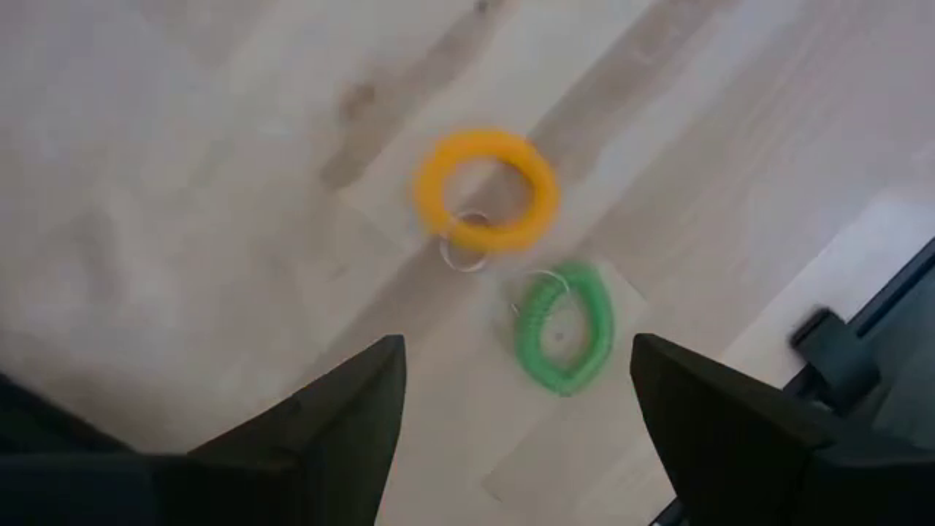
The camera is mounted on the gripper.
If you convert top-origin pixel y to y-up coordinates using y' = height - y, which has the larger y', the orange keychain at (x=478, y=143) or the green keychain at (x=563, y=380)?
the orange keychain

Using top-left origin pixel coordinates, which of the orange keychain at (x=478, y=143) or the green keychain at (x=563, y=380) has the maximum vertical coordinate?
the green keychain

